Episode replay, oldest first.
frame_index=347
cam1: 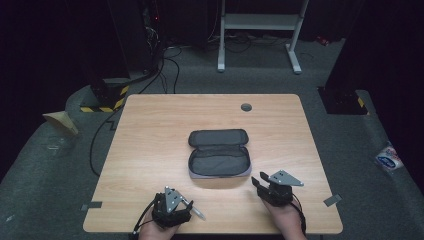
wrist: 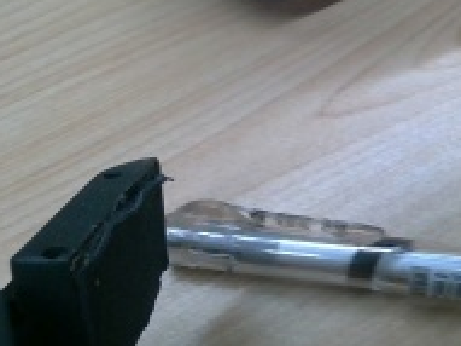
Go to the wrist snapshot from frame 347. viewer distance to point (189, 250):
12 cm
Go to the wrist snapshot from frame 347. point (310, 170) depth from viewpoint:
13 cm
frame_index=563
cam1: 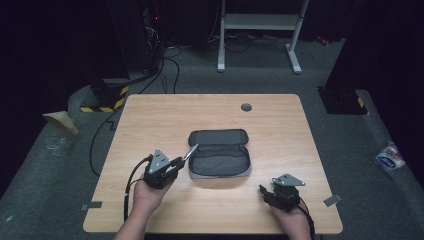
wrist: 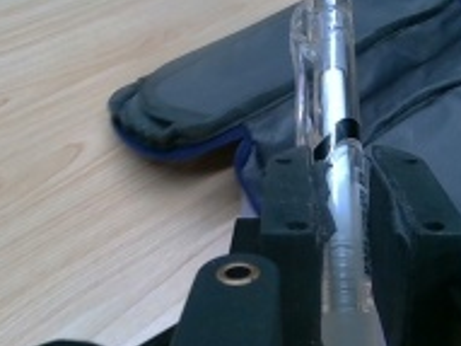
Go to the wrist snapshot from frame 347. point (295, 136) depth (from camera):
14 cm
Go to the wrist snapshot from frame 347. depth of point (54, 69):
17 cm
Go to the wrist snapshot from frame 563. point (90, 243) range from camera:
24 cm
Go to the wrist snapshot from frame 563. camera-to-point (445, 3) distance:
27 cm
